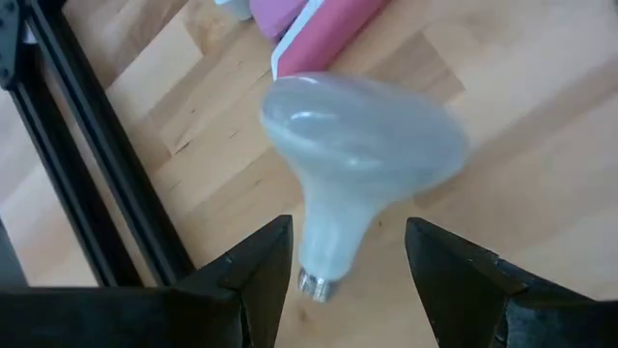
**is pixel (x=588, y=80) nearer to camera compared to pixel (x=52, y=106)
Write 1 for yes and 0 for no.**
1

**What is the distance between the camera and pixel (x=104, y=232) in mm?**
271

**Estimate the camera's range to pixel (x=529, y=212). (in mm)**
169

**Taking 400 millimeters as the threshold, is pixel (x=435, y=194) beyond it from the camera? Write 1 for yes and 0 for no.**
0

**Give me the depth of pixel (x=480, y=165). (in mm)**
177

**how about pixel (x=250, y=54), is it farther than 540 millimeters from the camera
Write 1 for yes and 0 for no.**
0

